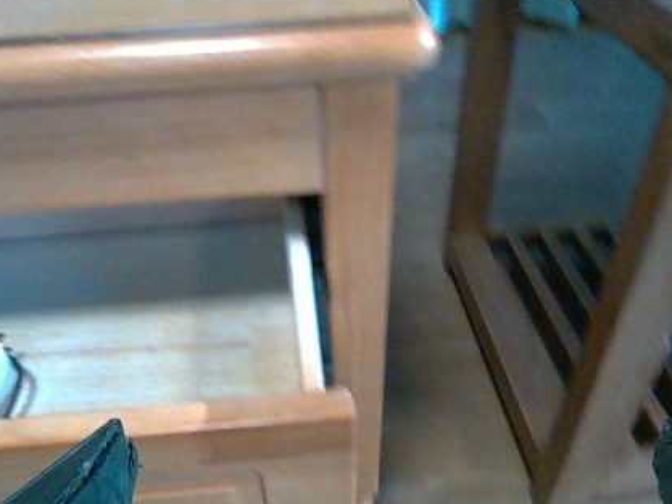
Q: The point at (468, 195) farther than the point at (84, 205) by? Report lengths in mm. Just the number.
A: 507
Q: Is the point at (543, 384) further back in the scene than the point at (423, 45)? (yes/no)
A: Yes.
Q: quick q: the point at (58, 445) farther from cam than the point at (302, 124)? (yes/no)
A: No.
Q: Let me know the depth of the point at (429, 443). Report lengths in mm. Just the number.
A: 694
